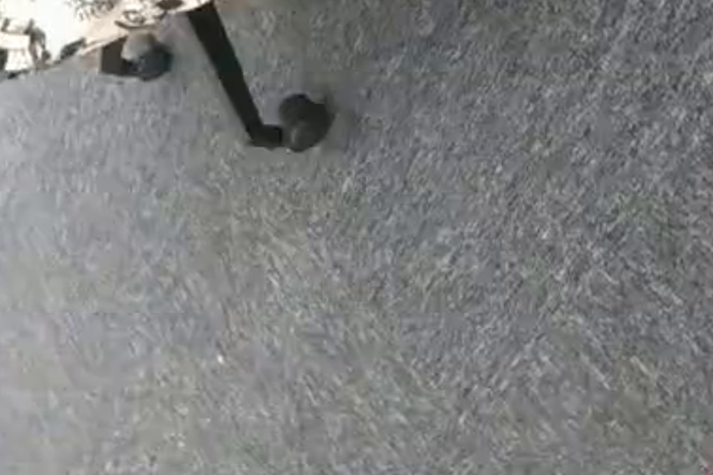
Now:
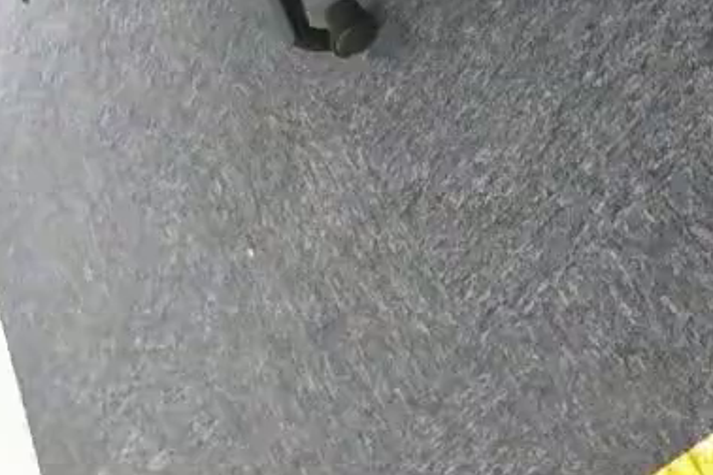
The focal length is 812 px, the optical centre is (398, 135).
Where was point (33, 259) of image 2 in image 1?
out of view
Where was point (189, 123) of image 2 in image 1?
[149, 233]
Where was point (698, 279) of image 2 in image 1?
[664, 336]
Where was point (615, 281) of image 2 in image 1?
[585, 347]
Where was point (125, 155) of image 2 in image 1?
[86, 272]
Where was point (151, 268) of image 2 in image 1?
[119, 386]
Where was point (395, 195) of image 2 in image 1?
[361, 284]
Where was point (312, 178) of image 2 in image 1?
[277, 276]
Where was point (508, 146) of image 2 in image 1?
[467, 223]
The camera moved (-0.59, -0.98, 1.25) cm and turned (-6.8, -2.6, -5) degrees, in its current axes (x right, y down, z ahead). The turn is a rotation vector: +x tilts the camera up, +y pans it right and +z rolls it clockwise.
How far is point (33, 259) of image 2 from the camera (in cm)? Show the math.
In image 1: out of view, so can't triangulate
Estimated depth ≈ 159.5 cm
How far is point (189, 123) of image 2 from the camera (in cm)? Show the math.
In image 1: (149, 233)
Lens distortion: small
With the camera's turn undone = (149, 233) rotated by (6.8, 2.6, 5) degrees = (187, 116)
Parallax in y = 116 − 123 = -7 px, too small to triangulate
Estimated depth ≈ 112.3 cm
